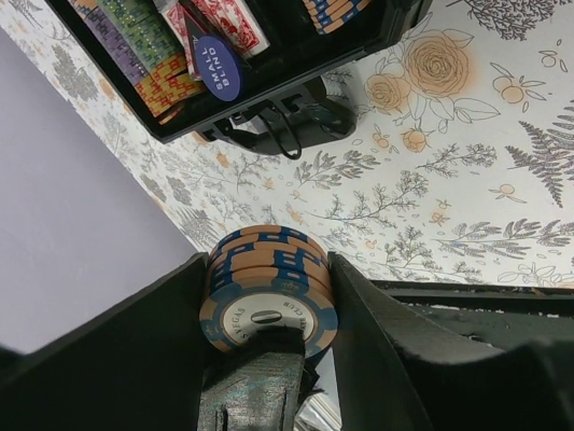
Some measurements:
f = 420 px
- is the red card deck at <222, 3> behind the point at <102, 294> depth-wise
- no
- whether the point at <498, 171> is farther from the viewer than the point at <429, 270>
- no
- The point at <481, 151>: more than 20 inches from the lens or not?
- no
